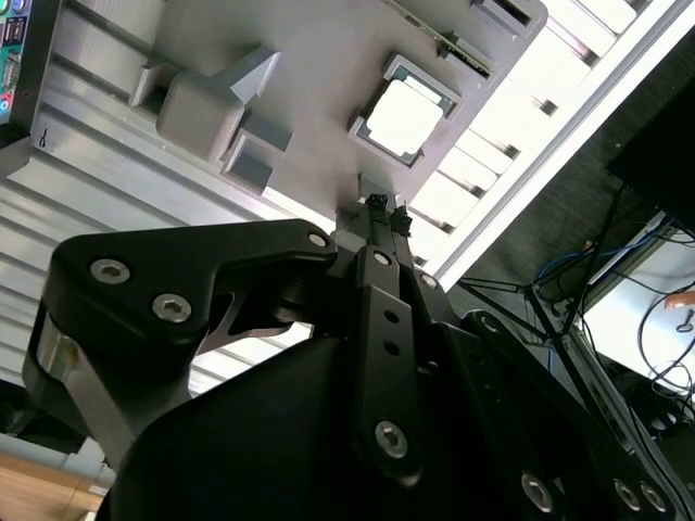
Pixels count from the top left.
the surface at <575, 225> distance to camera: 132.8 centimetres.
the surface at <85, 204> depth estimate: 36.3 centimetres.
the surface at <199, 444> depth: 5.8 centimetres.
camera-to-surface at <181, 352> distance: 7.1 centimetres.
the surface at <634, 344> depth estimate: 139.5 centimetres.
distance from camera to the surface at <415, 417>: 7.1 centimetres.
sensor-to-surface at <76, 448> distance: 87.8 centimetres.
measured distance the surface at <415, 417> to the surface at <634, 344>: 164.1 centimetres.
